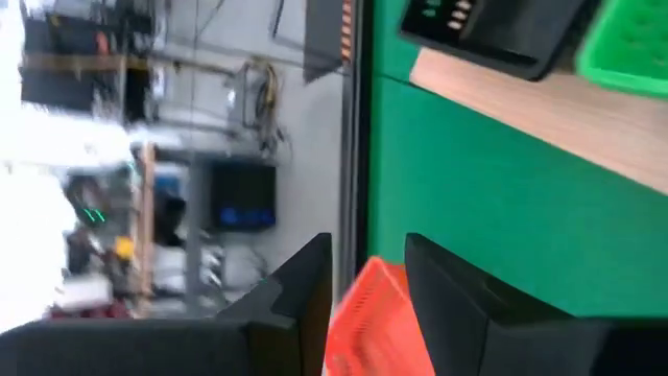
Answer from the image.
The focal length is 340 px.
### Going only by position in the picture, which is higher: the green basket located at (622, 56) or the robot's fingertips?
The green basket located at (622, 56).

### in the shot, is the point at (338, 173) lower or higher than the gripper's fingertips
Higher.

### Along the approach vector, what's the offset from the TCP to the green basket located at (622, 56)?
Roughly 5.2 centimetres.

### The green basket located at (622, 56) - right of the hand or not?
Yes

